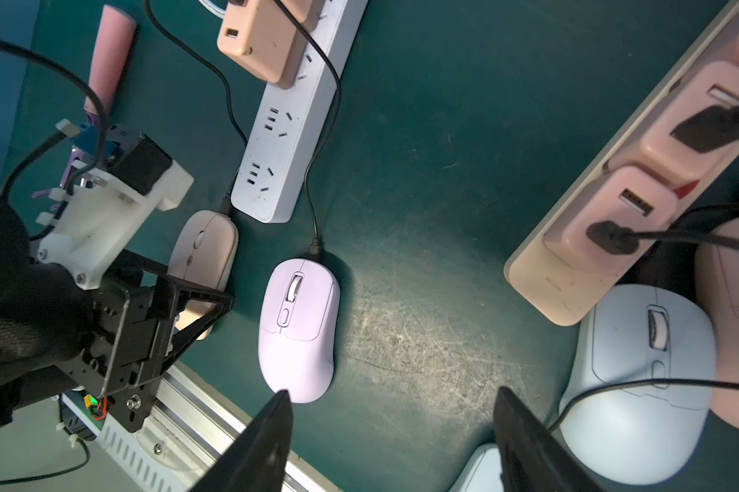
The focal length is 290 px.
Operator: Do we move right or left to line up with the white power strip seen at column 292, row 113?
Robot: left
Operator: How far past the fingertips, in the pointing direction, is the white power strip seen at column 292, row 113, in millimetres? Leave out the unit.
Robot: 178
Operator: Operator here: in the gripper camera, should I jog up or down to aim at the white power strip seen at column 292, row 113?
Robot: up
